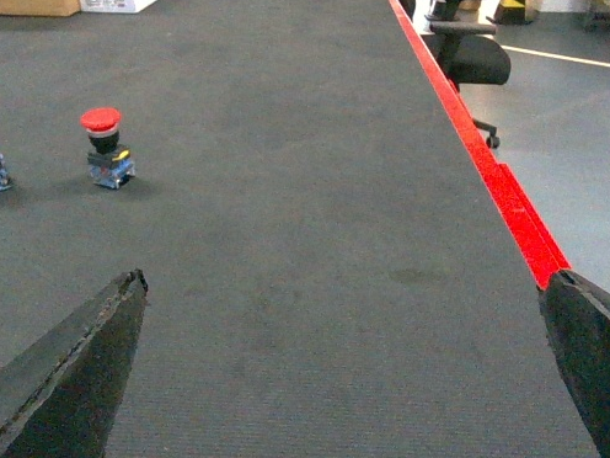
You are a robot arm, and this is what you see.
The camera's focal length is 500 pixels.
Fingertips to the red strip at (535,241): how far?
The fingertips are 42.0 centimetres from the red strip at (535,241).
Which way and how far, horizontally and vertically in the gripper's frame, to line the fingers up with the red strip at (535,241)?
The in-plane displacement from the gripper axis to the red strip at (535,241) amounts to 21.0 centimetres right and 21.6 centimetres down.
